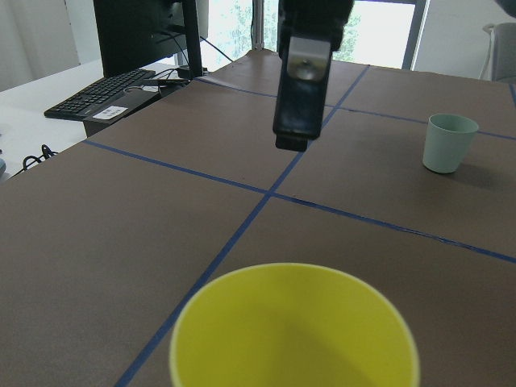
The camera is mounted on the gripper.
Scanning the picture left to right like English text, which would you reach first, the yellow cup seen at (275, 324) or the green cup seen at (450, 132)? the yellow cup
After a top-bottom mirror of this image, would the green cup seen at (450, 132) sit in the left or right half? right
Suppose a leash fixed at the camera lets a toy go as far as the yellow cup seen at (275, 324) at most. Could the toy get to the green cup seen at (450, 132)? no
